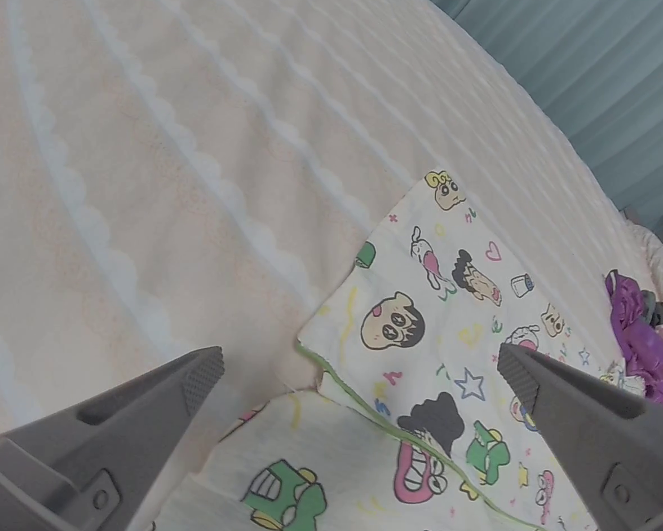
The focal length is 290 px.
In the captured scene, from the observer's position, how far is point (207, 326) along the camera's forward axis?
0.487 feet

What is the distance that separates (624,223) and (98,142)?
1.500 meters

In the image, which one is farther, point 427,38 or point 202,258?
point 427,38

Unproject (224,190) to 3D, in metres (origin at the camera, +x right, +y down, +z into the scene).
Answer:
(-0.068, -0.046, 0.177)

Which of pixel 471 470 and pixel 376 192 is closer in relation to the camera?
pixel 471 470

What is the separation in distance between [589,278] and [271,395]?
1.786 feet

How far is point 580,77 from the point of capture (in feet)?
2.710

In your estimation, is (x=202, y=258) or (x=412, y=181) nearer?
(x=202, y=258)

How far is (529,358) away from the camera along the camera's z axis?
0.251ft

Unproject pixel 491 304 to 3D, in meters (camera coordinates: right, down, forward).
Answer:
(0.143, 0.039, 0.245)

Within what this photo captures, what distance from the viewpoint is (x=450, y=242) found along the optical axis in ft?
0.819

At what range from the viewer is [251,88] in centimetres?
21.7

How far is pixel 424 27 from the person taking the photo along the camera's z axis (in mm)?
545

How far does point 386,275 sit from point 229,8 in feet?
1.099

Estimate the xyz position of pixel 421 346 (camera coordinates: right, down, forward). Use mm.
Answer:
(59, 56, 192)

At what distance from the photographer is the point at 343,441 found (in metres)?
0.148

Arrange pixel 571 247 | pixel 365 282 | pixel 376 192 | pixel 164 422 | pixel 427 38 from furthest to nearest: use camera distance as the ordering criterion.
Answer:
pixel 427 38
pixel 571 247
pixel 376 192
pixel 365 282
pixel 164 422

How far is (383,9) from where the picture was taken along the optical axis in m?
0.470

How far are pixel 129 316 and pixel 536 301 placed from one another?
0.356 meters

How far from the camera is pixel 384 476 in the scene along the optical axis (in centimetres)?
14.9

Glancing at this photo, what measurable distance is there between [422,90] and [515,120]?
0.361 metres

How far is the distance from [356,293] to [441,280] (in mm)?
76

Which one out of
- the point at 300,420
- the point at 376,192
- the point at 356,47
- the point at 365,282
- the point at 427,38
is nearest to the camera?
the point at 300,420
